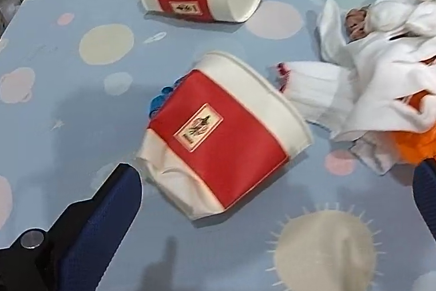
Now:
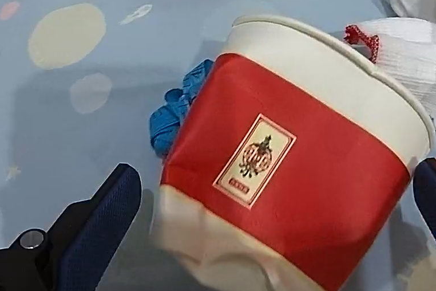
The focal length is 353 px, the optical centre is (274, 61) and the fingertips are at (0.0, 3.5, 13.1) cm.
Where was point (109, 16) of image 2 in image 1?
[137, 36]
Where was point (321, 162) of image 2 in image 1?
[234, 136]
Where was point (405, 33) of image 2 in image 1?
[315, 72]
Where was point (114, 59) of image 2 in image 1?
[136, 64]
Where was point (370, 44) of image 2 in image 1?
[287, 77]
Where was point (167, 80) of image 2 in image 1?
[165, 81]
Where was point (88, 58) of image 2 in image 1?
[119, 61]
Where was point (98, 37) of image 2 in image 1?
[128, 49]
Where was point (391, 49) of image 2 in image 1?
[297, 81]
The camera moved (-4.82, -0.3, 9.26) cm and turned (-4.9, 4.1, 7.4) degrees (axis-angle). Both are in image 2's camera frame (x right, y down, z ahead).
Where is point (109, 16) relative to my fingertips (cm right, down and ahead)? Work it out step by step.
Match in image 1: (137, 36)
Lens distortion: too large to triangulate
Depth by eye ≈ 19.0 cm
Right of the camera ≈ -9.7 cm
Down from the camera ≈ -2.6 cm
From the fingertips = (right, down, depth) − fingertips = (-9.7, -2.6, 19.0) − (0.0, 3.5, 13.1) = (-9.7, -6.1, 5.9) cm
Between the fingers? no
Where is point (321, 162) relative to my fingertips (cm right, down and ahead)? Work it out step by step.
Match in image 1: (234, 136)
Lens distortion: small
Without the rotation = (234, 136) rotated by (4.9, -4.1, -7.4) degrees = (217, 112)
Parallax in x = 217 − 321 = -104 px
Pixels from centre = 217 − 274 = -57 px
Depth = (focal length × move right − pixels from centre × move ahead) ÷ parallax = (353 × (-4.82) − (-57) × 9.26) ÷ (-104) = (-1701.46 − (-527.82)) ÷ (-104) = -1173.64 ÷ (-104) = 11.3 cm
Right of the camera = (x − centre x) × depth ÷ focal length = (321 − 274) × 11.3 ÷ 353 = 1.5 cm
Down from the camera = (y − centre y) × depth ÷ focal length = (162 − 61) × 11.3 ÷ 353 = 3.2 cm
From the fingertips = (right, down, depth) − fingertips = (1.5, 3.2, 11.3) − (0.0, 3.5, 13.1) = (1.5, -0.3, -1.8) cm
Between the fingers? yes
